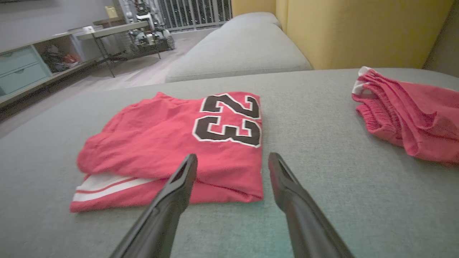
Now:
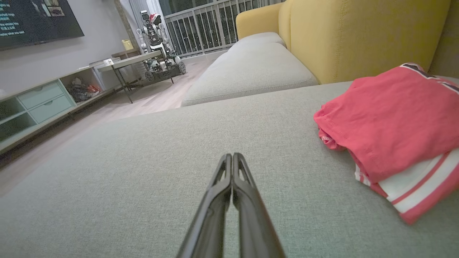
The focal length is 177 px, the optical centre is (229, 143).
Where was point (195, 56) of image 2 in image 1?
[185, 31]
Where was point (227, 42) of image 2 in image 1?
[221, 19]
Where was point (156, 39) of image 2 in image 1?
[144, 8]
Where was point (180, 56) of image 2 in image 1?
[170, 29]
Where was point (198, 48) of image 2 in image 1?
[190, 23]
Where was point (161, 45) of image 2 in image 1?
[149, 15]
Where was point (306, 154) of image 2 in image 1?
[295, 143]
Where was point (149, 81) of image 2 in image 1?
[134, 55]
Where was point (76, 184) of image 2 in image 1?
[32, 163]
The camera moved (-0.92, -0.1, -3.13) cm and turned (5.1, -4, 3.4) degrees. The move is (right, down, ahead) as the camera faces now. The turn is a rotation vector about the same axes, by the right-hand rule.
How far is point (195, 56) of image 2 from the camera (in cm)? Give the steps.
In image 1: (185, 31)
Lens distortion: small
Corrected for the turn = (185, 31) rotated by (-5.1, 4, -3.4) degrees = (194, 56)
Parallax in x = 194 - 195 = -1 px, too small to triangulate
Depth: about 396.8 cm
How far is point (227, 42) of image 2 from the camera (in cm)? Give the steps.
In image 1: (221, 19)
Lens distortion: small
Corrected for the turn = (221, 19) rotated by (-5.1, 4, -3.4) degrees = (227, 42)
Parallax in x = 227 - 227 = 0 px, too small to triangulate
Depth: about 374.2 cm
